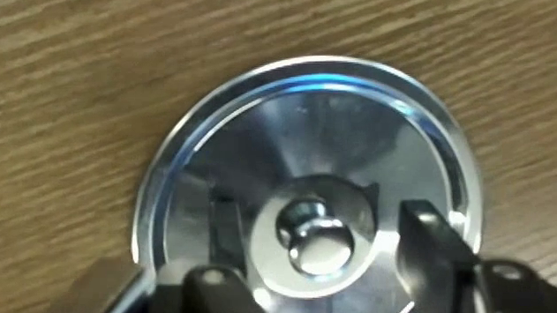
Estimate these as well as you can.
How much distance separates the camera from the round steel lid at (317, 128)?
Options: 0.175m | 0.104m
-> 0.175m
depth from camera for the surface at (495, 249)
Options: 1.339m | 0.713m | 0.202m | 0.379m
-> 0.202m
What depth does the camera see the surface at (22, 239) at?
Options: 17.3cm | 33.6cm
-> 17.3cm
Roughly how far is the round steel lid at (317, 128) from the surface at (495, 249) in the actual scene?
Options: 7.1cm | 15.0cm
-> 7.1cm
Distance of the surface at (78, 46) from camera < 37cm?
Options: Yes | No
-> Yes
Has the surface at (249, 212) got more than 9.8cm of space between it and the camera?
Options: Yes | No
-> Yes
